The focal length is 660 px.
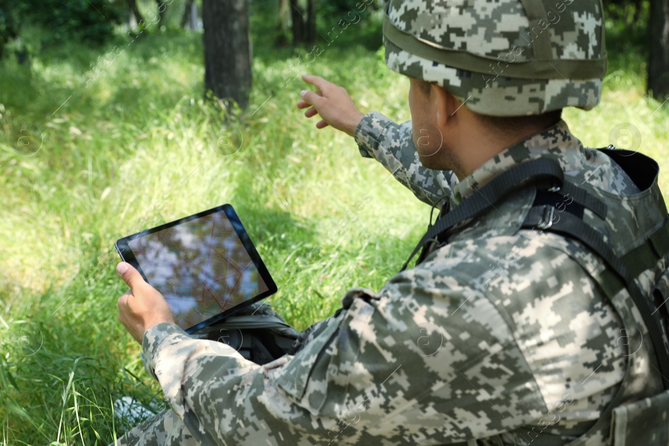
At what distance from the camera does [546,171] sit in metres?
1.32

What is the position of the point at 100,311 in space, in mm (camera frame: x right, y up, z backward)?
(-1106, -421, -3115)

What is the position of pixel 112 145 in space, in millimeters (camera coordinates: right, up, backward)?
(-1495, 522, -4468)

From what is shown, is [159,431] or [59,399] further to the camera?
[59,399]

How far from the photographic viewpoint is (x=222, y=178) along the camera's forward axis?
4.20 metres

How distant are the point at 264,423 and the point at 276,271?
6.64 feet

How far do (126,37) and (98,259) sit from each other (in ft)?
42.6

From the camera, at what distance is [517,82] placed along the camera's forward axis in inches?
55.6

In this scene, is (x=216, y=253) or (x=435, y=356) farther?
(x=216, y=253)

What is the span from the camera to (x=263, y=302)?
2.24 m

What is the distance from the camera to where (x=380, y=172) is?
4738 mm

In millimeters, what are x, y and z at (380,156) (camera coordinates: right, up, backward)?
(161, 234, -2329)

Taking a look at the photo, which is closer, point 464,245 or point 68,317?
point 464,245

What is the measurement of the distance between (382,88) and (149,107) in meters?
2.11

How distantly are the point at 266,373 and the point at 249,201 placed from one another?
2.78 meters

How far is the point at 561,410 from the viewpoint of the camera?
125cm

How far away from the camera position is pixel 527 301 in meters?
1.20

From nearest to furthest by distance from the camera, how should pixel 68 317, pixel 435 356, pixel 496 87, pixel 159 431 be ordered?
pixel 435 356, pixel 496 87, pixel 159 431, pixel 68 317

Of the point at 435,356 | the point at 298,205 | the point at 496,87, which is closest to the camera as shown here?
the point at 435,356

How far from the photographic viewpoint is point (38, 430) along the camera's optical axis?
7.30 feet

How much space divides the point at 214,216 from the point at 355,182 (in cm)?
249

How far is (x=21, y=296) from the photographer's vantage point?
10.6ft

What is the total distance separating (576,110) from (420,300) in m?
4.74
